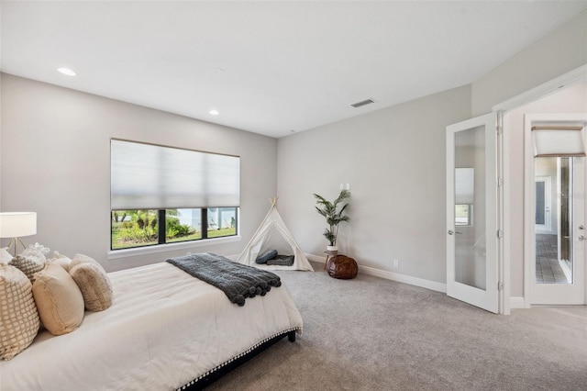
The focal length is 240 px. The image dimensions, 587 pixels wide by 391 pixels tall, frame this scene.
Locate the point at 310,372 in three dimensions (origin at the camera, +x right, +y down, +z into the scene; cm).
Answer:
(13, 136, 182)

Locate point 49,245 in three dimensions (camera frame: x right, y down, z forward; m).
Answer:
(-3.14, 0.64, 3.03)

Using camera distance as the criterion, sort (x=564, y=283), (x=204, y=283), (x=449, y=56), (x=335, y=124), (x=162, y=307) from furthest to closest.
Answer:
(x=335, y=124), (x=564, y=283), (x=449, y=56), (x=204, y=283), (x=162, y=307)

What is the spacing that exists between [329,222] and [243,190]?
2008 mm

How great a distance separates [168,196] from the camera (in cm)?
404

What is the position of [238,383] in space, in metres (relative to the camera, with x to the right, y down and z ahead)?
(-0.40, 1.37, 1.72)

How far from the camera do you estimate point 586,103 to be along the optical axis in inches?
113

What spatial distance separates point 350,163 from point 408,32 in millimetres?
2451

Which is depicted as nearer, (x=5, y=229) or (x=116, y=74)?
(x=5, y=229)

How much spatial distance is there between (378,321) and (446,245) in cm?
156

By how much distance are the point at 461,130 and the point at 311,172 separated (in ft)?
8.87

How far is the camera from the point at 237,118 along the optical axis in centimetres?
435

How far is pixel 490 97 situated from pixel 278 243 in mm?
4123

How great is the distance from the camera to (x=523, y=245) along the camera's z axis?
2867mm

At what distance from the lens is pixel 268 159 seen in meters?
5.56

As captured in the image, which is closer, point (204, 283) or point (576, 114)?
point (204, 283)

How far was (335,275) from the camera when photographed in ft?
12.7

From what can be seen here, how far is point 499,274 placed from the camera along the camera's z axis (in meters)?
2.70

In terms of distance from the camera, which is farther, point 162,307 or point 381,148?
point 381,148

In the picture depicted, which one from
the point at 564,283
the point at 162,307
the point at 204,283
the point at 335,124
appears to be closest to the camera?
the point at 162,307

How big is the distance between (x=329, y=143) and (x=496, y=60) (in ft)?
8.74

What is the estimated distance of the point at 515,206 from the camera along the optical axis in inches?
114

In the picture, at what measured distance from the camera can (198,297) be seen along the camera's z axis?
1.74 meters
